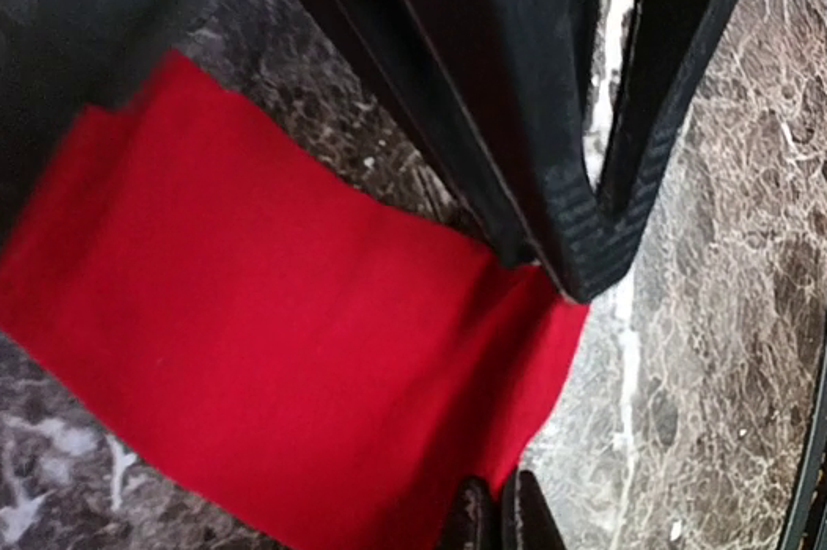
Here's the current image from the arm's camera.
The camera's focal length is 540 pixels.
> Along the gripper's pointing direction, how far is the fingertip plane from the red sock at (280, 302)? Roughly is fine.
3 cm
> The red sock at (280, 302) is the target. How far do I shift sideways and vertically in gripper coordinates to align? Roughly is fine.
5 cm left / 2 cm up
